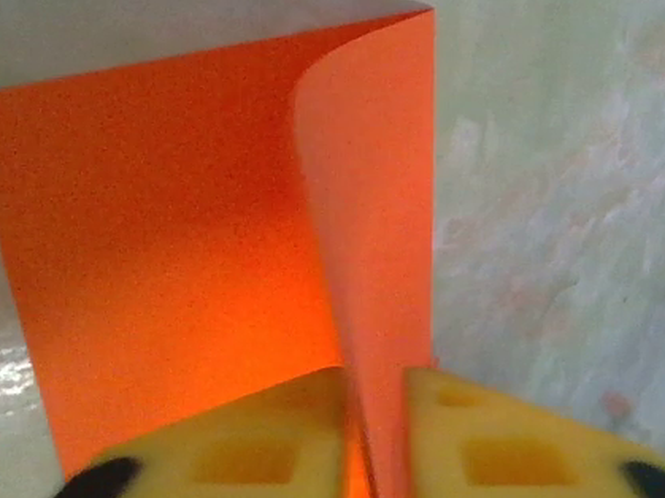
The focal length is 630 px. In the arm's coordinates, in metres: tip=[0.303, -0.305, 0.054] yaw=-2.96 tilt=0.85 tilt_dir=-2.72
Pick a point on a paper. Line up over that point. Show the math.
Paper: at (180, 245)
Going straight down, the gripper lands at: (229, 274)
Gap right in the picture ≈ -0.010 m
Gap up in the picture ≈ 0.009 m
Picture right, in the arm's axes = (cos(yaw), sin(yaw)) = (cos(-2.96), sin(-2.96)) = (-0.984, -0.181)
Picture up, in the arm's axes = (-sin(yaw), cos(yaw)) = (0.181, -0.984)
Move = gap right × picture right + gap up × picture up = -0.010 × (-0.984, -0.181) + 0.009 × (0.181, -0.984) = (0.011, -0.007) m
Goal = tip + move = (0.303, -0.305) + (0.011, -0.007) = (0.314, -0.312) m
Distance to move = √(0.011² + (-0.007)²) = 0.013 m
Already lined up (within 0.02 m)? 0.013 < 0.02, so yes
